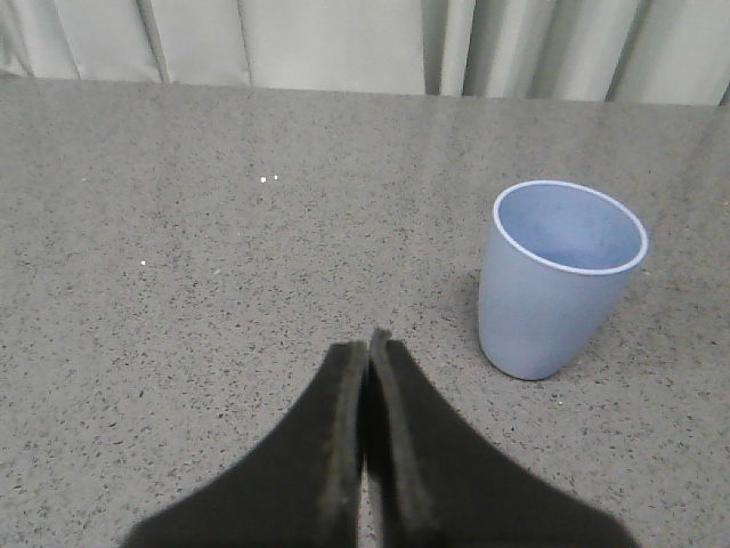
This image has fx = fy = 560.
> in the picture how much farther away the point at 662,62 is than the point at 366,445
roughly 55 cm
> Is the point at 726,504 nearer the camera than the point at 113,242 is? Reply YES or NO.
YES
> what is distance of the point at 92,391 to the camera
roughly 32 cm
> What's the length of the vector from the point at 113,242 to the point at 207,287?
roughly 9 cm
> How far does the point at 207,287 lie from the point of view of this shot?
roughly 39 cm
